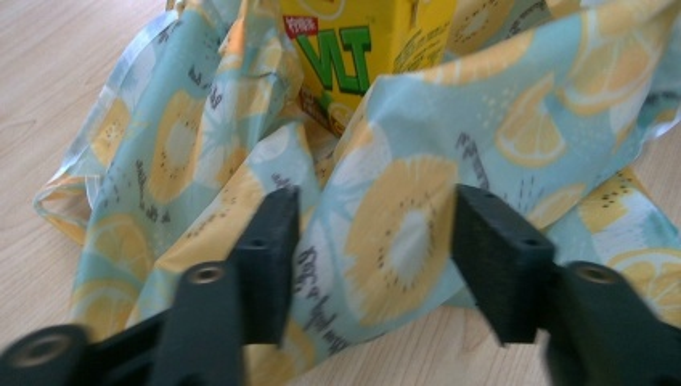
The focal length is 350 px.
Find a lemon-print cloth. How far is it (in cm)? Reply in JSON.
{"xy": [526, 121], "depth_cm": 10.9}
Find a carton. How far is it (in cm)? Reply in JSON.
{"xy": [365, 39], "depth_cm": 12.8}
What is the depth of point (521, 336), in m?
0.073
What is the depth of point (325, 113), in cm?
19.3
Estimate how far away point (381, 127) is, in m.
0.093
